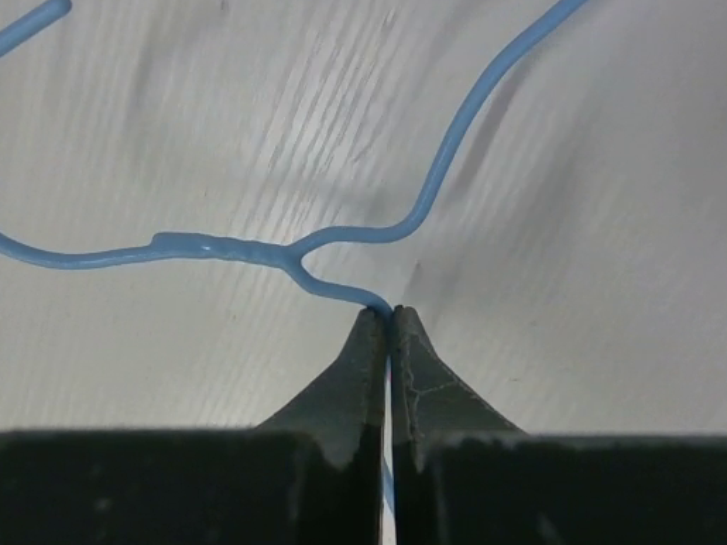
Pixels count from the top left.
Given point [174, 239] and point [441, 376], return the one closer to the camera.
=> point [441, 376]
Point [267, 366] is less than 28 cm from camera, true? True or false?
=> true
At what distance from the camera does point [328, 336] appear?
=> 17.9 cm
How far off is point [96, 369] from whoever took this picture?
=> 20.5 cm
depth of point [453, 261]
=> 16.1 cm
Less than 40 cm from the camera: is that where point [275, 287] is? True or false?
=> true
